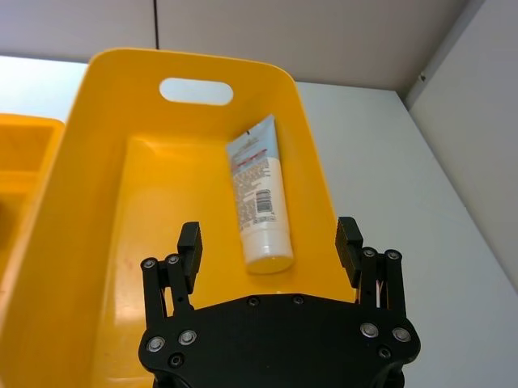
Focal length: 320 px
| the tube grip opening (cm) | 5.4 |
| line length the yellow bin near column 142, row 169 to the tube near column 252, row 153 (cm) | 12.8 |
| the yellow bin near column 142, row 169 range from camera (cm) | 36.4 |
